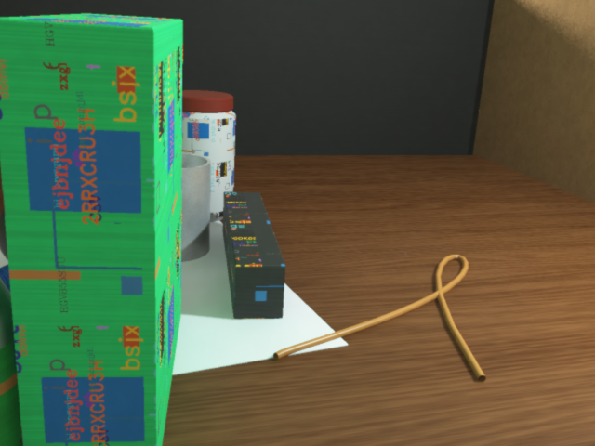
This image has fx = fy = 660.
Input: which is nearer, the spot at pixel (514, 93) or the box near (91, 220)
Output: box near (91, 220)
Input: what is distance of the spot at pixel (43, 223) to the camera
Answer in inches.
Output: 10.6
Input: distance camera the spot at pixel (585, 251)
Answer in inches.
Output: 26.6
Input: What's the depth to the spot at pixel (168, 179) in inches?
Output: 13.3
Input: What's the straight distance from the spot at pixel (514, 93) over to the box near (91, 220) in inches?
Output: 35.0
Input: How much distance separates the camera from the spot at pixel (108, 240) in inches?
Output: 10.8
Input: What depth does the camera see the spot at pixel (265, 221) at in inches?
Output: 22.3
